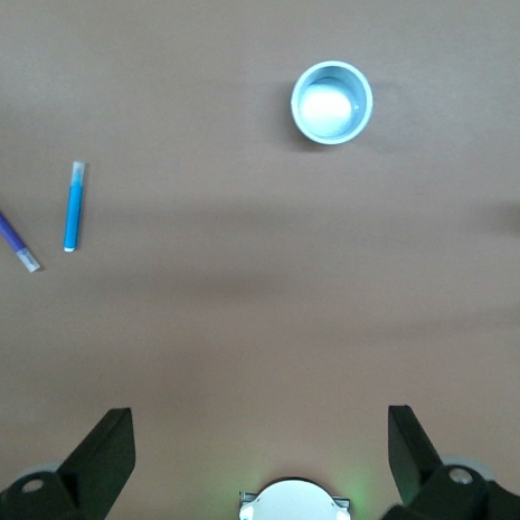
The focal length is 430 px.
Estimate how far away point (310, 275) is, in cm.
63.7
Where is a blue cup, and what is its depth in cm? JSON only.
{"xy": [330, 103], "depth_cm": 57.0}
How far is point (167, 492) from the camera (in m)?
0.746
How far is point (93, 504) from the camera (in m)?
0.119
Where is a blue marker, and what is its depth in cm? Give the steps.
Location: (77, 176)
Opposite edges: (69, 251), (78, 161)
Apparent size = √((78 − 69)² + (251 − 161)²) = 90 px
Actual size ≈ 13.2 cm
Depth = focal length × actual size / apparent size = 430 × 13.2 / 90 = 63.1 cm
